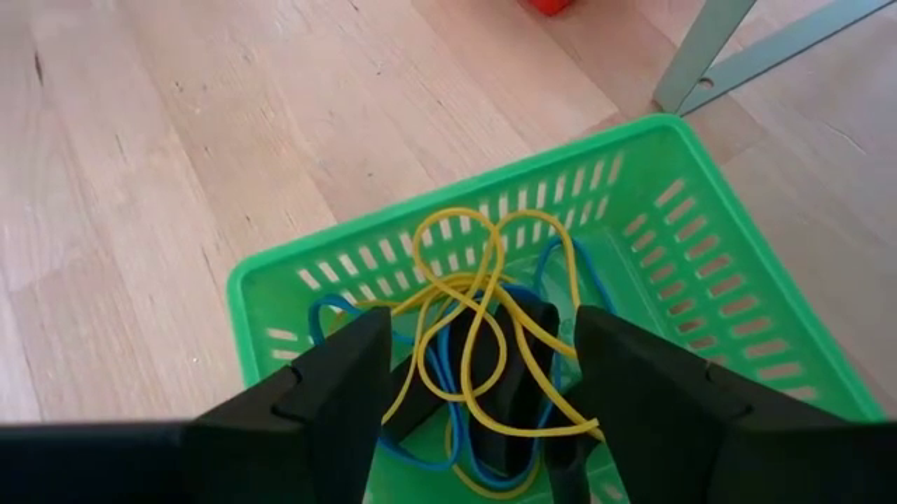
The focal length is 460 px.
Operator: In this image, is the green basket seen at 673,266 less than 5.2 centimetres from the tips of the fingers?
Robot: No
